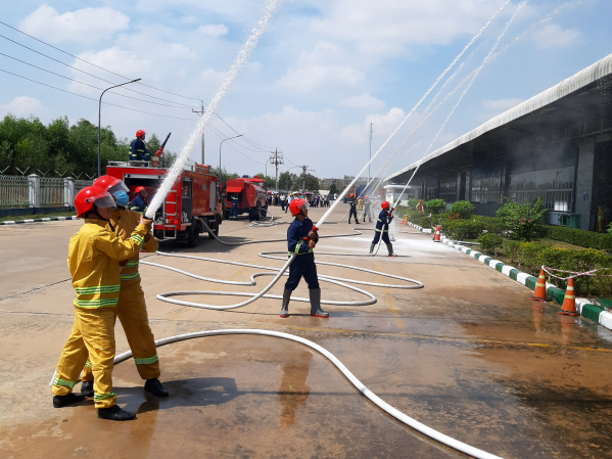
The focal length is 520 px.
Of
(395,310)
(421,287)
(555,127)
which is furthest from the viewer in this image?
(555,127)

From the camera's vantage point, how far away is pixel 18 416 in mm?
3876

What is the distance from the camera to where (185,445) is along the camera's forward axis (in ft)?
11.4

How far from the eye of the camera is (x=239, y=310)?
7672 millimetres

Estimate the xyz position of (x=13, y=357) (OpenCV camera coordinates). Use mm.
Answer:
(-2780, 1221, 5213)

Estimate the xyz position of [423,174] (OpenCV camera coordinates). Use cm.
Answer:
(1257, -588, 5527)

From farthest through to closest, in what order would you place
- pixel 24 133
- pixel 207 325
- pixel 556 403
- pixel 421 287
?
pixel 24 133 > pixel 421 287 > pixel 207 325 > pixel 556 403

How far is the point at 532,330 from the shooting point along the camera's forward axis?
6817 mm

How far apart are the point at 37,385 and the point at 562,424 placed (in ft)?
13.8

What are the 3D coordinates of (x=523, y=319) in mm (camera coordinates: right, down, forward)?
(3197, 1321, 7503)

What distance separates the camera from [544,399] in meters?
4.36

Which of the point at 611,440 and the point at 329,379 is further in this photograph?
the point at 329,379

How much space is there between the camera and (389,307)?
319 inches

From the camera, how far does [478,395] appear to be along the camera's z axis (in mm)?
4440

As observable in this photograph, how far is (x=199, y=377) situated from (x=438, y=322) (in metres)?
3.69

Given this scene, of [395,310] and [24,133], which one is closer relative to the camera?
[395,310]

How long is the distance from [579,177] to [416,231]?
810 centimetres

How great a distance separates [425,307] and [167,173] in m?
8.41

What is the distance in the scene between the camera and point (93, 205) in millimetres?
3957

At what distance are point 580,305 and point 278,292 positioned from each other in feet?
16.2

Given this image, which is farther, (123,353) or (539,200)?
(539,200)

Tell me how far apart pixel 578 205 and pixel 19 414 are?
2318cm

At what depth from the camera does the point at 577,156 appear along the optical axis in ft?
74.7
